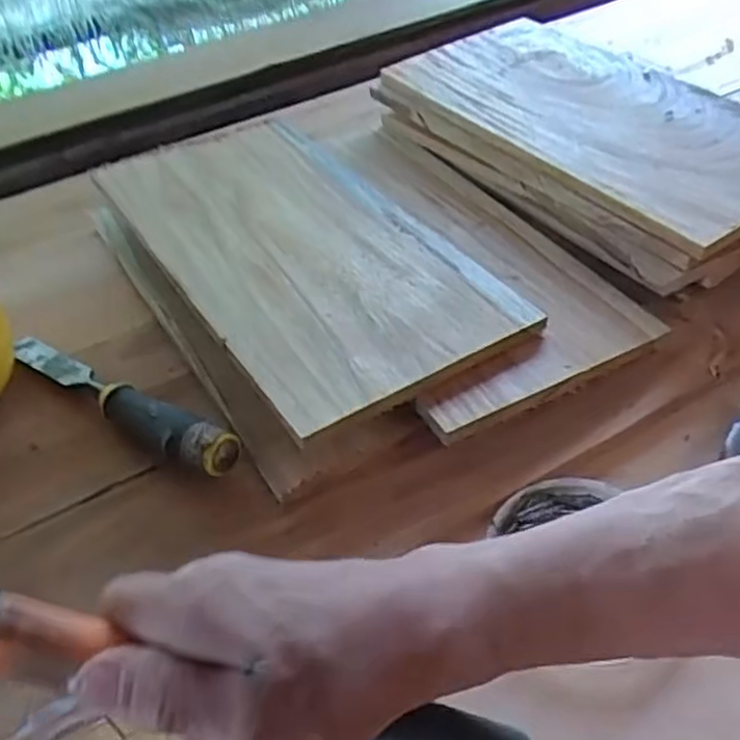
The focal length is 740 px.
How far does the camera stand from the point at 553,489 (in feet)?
1.63

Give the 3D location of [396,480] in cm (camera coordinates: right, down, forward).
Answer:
(1.8, 7.5, 49.8)

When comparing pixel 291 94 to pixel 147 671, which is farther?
pixel 291 94

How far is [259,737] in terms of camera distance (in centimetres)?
24.0

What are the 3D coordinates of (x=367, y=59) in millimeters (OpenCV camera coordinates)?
(-3, -412, 978)

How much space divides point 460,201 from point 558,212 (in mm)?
96

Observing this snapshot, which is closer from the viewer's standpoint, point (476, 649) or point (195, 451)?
point (476, 649)

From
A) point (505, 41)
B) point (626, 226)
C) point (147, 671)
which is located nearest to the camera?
point (147, 671)

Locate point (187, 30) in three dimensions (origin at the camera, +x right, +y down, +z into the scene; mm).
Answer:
(-285, -530, 1149)

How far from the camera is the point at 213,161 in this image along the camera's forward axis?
0.73m

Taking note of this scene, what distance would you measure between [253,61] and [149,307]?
0.56 meters

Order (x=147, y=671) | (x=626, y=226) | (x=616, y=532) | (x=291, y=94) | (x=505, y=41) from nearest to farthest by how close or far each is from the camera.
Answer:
(x=147, y=671)
(x=616, y=532)
(x=626, y=226)
(x=505, y=41)
(x=291, y=94)

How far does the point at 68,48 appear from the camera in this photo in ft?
3.50

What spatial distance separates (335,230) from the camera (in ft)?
2.08

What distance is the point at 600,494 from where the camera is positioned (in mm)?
493

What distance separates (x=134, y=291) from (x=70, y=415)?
0.491 feet

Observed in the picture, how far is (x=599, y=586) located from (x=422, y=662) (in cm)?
7.1

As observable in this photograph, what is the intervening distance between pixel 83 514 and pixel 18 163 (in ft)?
1.82

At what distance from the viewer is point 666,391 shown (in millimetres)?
540

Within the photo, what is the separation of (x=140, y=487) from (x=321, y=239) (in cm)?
25.1

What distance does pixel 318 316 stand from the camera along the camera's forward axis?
0.55m

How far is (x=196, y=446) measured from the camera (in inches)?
19.19
